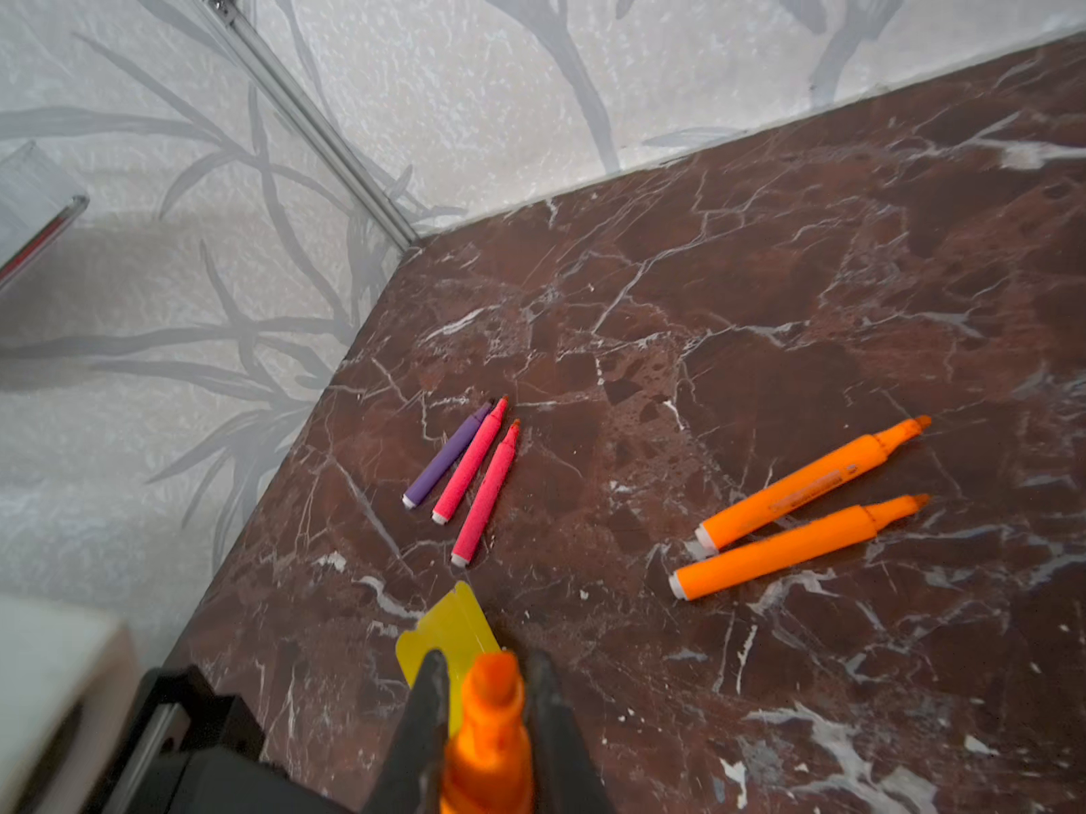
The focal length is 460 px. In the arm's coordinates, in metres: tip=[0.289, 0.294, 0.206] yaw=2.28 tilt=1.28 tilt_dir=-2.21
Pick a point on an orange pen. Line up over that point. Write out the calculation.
Orange pen: at (860, 456)
Spot straight below the gripper: (720, 772)
Error right in the picture ≈ 0.113 m
Error up in the picture ≈ 0.115 m
Picture right, in the arm's axes = (cos(yaw), sin(yaw)) = (cos(2.28), sin(2.28)) = (-0.651, 0.759)
Picture up, in the arm's axes = (-sin(yaw), cos(yaw)) = (-0.759, -0.651)
Move = error right × picture right + error up × picture up = 0.113 × (-0.651, 0.759) + 0.115 × (-0.759, -0.651) = (-0.161, 0.011) m
Target = tip + move = (0.289, 0.294) + (-0.161, 0.011) = (0.128, 0.305) m
Distance to move = √((-0.161)² + 0.011²) = 0.161 m
Lined up already (within 0.02 m)? 0.161 ≥ 0.02, so no
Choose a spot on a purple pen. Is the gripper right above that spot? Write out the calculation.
Purple pen: at (463, 436)
Spot straight below the gripper: (720, 772)
Error right in the picture ≈ -0.140 m
Error up in the picture ≈ 0.243 m
Picture right, in the arm's axes = (cos(yaw), sin(yaw)) = (cos(2.28), sin(2.28)) = (-0.651, 0.759)
Picture up, in the arm's axes = (-sin(yaw), cos(yaw)) = (-0.759, -0.651)
Move = error right × picture right + error up × picture up = -0.140 × (-0.651, 0.759) + 0.243 × (-0.759, -0.651) = (-0.093, -0.264) m
Target = tip + move = (0.289, 0.294) + (-0.093, -0.264) = (0.196, 0.030) m
Distance to move = √((-0.093)² + (-0.264)²) = 0.280 m
Lined up (within 0.02 m)? 0.280 ≥ 0.02, so no
